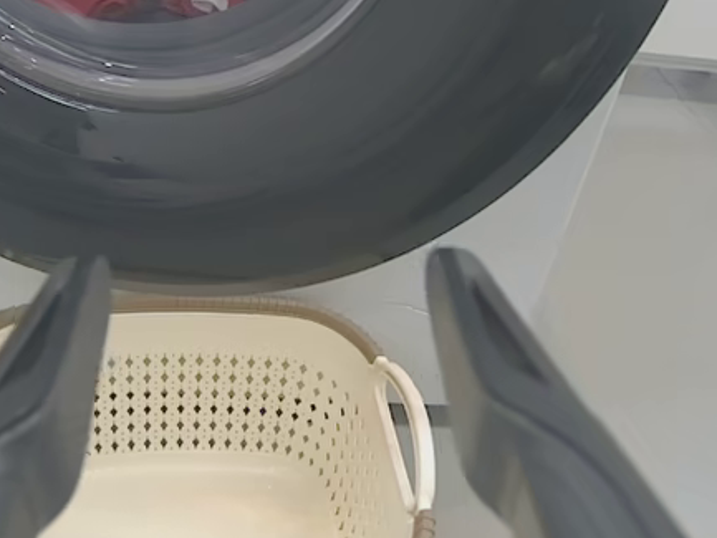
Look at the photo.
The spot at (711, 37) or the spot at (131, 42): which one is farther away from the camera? the spot at (711, 37)
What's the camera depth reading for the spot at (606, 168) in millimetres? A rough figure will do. approximately 1046 mm
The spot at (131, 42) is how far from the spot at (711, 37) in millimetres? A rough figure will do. approximately 963 mm
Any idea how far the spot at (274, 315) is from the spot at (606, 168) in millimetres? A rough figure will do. approximately 642 mm
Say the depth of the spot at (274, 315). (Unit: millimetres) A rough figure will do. approximately 539 mm
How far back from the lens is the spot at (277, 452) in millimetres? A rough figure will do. approximately 602 mm
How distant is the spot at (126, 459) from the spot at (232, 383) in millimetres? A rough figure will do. approximately 98 mm
